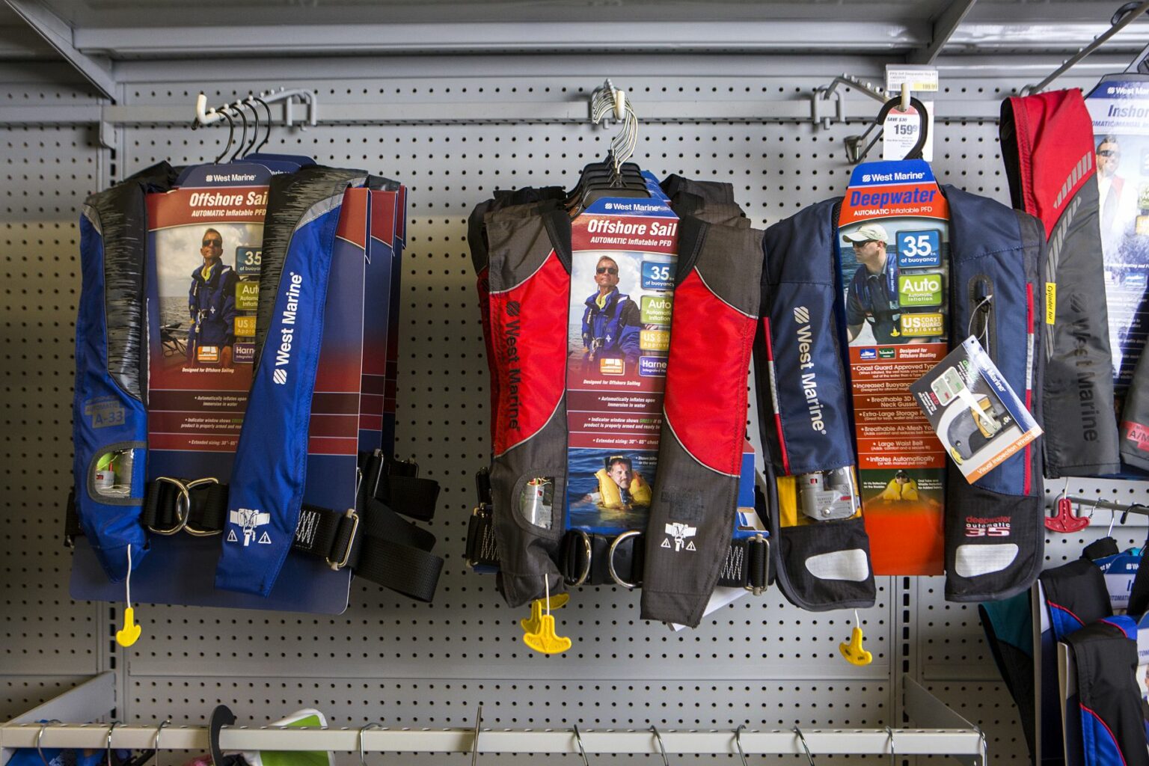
camera range to the black webbing strap at (323, 528): 39.8 inches.
measured depth of the navy blue life jacket at (114, 370): 40.0 inches.
the black buckle clip at (186, 508) observed depth: 40.2 inches.
the surface at (916, 492) depth: 41.7 inches.
the surface at (946, 222) depth value: 41.1 inches.
range to the surface at (1129, 111): 43.4 inches.
distance the black buckle clip at (186, 508) to the navy blue life jacket at (114, 370): 7.8 inches.
est. distance the black webbing strap at (323, 528) to the surface at (916, 492): 30.5 inches.
